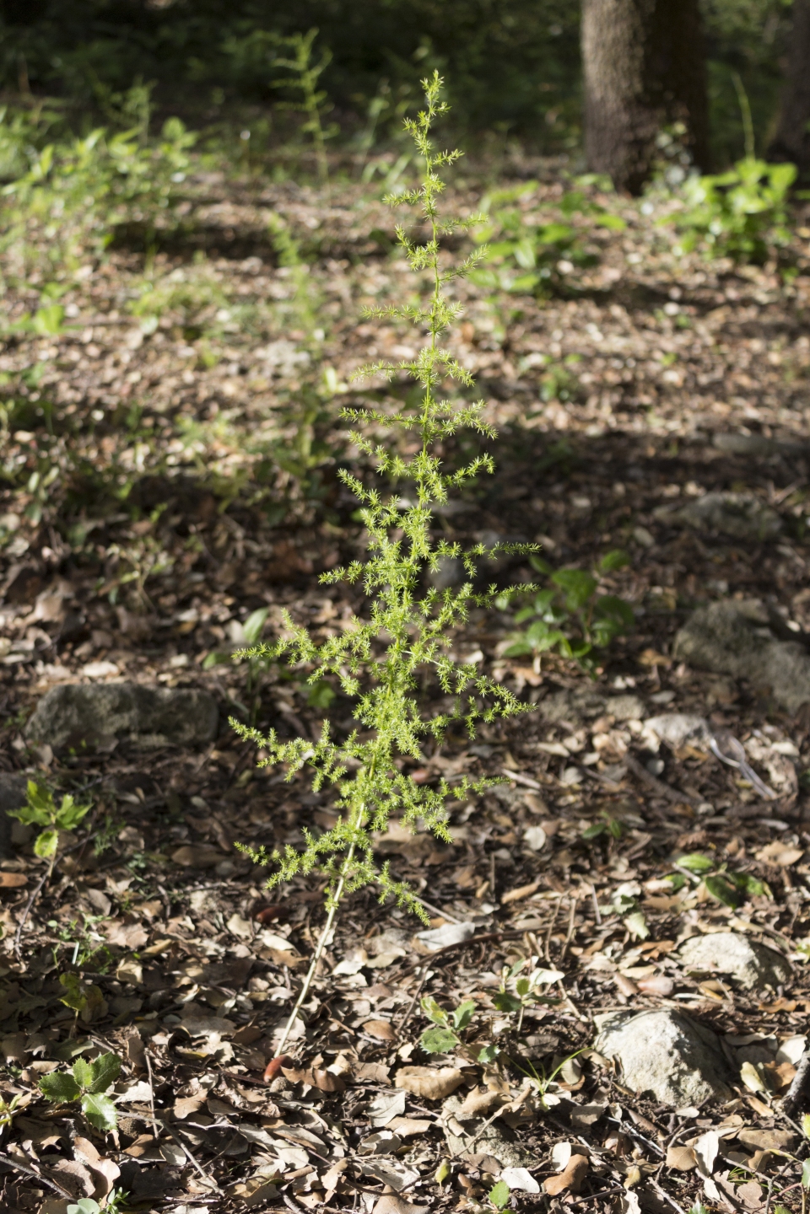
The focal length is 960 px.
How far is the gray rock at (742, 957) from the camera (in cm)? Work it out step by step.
Endpoints: (687, 940), (788, 977)
True span ≈ 26.9 cm
Span in pixels = √((788 - 687)² + (977 - 940)²) = 108 px
Depth = focal length · true span / span in pixels = 960 · 26.9 / 108 = 239.1 cm
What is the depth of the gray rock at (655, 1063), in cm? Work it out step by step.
Endpoints: (595, 1048), (721, 1048)
True span ≈ 27.9 cm
Span in pixels = 721 - 595 = 126 px
Depth = focal length · true span / span in pixels = 960 · 27.9 / 126 = 212.6 cm
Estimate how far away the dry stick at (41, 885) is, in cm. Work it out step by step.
Endpoints: (84, 840), (18, 960)
True span ≈ 34.2 cm
Span in pixels = √((84 - 18)² + (960 - 840)²) = 137 px
Depth = focal length · true span / span in pixels = 960 · 34.2 / 137 = 239.6 cm
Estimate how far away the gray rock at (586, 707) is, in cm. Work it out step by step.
Endpoints: (538, 709), (642, 701)
True span ≈ 35.2 cm
Span in pixels = √((642 - 538)² + (709 - 701)²) = 104 px
Depth = focal length · true span / span in pixels = 960 · 35.2 / 104 = 324.9 cm
